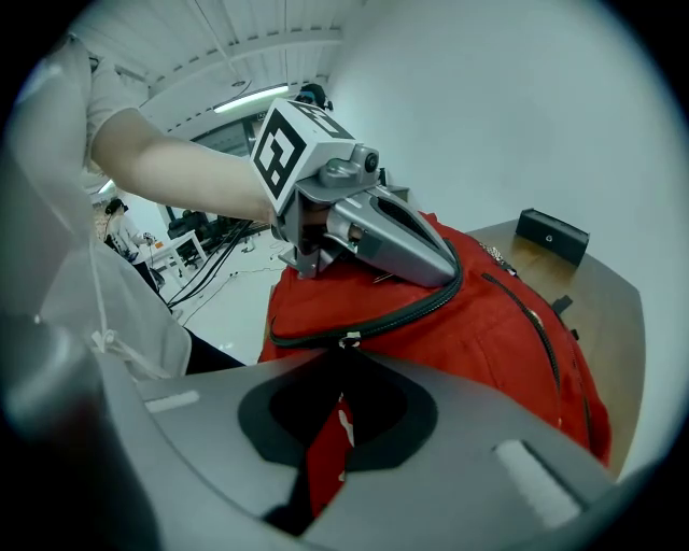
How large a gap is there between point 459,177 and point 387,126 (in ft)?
2.97

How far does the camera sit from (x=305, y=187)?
0.331 ft

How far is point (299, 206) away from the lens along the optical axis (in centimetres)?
10.9

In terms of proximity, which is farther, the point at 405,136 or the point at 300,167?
the point at 405,136

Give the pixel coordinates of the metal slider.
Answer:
(347, 341)

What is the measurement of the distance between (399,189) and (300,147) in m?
1.38

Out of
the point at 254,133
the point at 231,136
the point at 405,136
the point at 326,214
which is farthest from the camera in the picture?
the point at 231,136

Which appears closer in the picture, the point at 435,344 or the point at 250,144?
the point at 435,344

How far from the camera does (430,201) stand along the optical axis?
1.05 metres

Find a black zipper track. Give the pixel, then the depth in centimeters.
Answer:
[410, 310], 10.7 centimeters

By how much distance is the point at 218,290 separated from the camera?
1.82 meters

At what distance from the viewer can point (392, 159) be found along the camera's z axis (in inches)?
50.89

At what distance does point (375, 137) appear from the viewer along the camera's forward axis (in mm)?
1396

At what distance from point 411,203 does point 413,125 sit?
61.5 cm

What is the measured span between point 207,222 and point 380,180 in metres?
3.92

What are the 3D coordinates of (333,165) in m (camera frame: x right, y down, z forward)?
(-0.009, -0.079, 0.108)

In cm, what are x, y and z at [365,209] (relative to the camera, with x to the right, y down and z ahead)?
(1.4, -4.6, 11.6)

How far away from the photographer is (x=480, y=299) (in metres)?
0.11

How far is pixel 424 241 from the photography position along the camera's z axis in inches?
4.66
